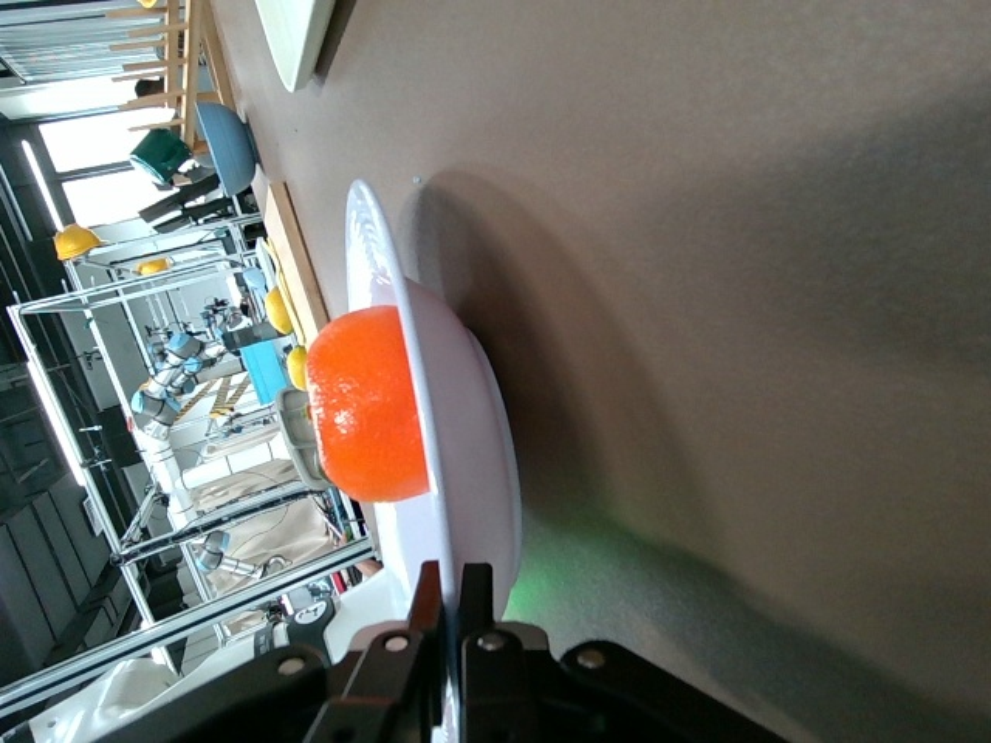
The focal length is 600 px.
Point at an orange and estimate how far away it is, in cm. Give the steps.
Pixel: (360, 383)
Opposite edges: (346, 315), (380, 501)
Apparent size = √((380 − 346)² + (501 − 315)²) = 189 px
Real size ≈ 6.6 cm
Depth = focal length × real size ÷ apparent size = 600 × 6.6 ÷ 189 = 21.0 cm
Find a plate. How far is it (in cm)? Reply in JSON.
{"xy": [462, 522], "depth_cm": 15.1}
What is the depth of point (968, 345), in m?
0.069
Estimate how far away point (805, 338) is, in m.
0.089
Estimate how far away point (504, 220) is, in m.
0.173
